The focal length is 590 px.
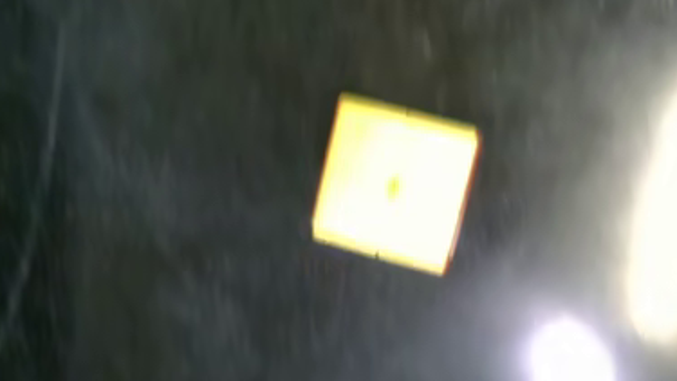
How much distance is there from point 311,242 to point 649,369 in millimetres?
160

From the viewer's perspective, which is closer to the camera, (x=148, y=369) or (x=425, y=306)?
(x=425, y=306)

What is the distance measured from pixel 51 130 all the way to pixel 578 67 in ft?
0.806

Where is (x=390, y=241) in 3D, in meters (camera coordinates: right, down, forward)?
(0.020, 0.019, 0.218)

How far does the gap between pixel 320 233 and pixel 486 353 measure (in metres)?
0.093

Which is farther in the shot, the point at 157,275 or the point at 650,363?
the point at 157,275

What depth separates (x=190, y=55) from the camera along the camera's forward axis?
11.21 inches

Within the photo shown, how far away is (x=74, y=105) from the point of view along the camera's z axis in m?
0.300

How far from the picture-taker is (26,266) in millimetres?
315

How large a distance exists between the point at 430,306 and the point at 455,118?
0.276ft

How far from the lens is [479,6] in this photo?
24.9cm

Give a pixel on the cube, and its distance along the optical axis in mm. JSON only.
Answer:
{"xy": [394, 183], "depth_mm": 215}

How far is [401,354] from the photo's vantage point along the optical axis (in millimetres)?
267

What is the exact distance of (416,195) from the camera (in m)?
0.213

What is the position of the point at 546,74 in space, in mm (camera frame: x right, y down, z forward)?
(87, -48, 244)

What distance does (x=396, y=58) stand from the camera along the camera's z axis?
0.260 meters

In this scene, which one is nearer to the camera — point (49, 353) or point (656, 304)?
point (656, 304)

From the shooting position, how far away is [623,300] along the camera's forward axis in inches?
9.37
